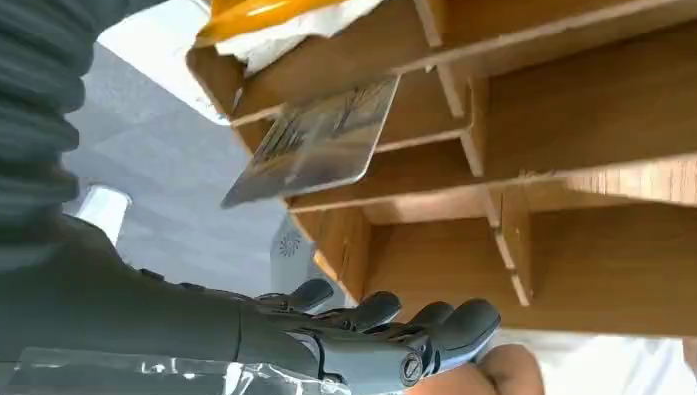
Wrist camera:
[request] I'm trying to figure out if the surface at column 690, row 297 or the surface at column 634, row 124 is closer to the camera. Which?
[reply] surface at column 634, row 124
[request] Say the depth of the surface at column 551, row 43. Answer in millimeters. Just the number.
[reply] 159
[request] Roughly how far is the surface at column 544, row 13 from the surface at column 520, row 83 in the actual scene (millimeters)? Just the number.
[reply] 54
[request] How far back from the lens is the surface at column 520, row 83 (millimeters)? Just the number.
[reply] 168
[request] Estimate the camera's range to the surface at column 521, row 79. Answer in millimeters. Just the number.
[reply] 169
